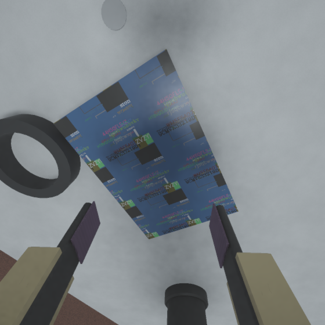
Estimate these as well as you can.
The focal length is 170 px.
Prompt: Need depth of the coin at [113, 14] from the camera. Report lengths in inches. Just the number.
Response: 5.7

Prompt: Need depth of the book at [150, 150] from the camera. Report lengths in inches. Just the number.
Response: 7.4

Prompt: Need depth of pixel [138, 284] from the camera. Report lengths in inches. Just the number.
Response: 13.9

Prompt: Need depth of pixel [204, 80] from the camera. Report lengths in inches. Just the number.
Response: 6.5

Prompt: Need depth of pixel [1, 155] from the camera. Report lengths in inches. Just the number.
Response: 8.1

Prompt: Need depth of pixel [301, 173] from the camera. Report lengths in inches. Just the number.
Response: 8.1

